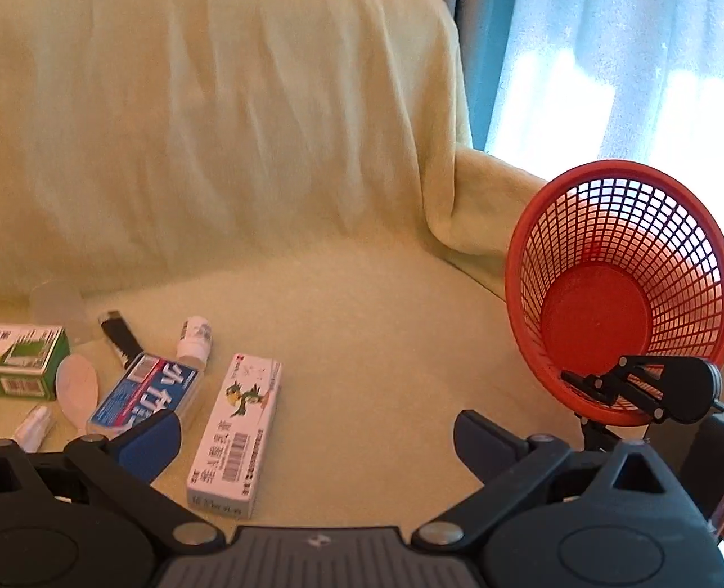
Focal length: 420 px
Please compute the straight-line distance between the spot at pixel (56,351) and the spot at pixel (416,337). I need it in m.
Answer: ~0.347 metres
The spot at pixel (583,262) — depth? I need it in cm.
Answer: About 36.1 centimetres.
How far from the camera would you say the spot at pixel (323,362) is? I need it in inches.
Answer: Depth: 14.8 inches.
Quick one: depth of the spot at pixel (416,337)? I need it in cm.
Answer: Maybe 44.2 centimetres.
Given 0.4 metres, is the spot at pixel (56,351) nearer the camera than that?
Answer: yes
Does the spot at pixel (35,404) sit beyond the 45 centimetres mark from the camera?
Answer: no
